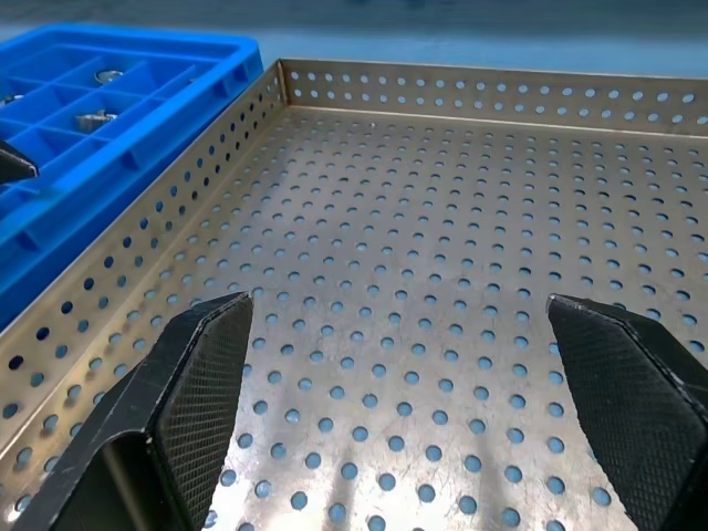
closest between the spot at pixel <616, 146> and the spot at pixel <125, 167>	the spot at pixel <125, 167>
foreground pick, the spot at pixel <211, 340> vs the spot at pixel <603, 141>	the spot at pixel <211, 340>
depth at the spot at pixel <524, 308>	21.5 cm
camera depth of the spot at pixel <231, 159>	31.6 cm
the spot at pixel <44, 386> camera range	20.0 cm
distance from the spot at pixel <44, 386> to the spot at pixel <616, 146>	37.8 cm
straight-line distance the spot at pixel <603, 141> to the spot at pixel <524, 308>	17.6 cm
